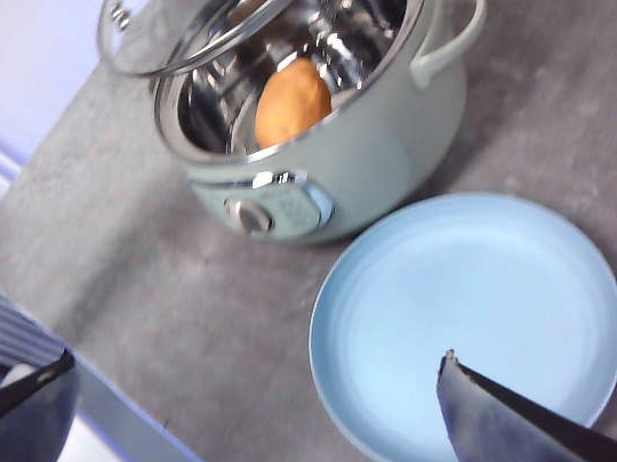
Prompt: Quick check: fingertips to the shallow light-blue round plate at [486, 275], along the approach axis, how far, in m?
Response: 0.229 metres

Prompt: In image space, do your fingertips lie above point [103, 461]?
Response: yes

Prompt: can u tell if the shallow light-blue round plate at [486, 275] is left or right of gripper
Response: right

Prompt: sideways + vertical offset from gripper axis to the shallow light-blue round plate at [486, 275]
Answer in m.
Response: right: 0.163 metres, down: 0.065 metres

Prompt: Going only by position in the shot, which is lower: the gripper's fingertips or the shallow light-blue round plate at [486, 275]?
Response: the gripper's fingertips

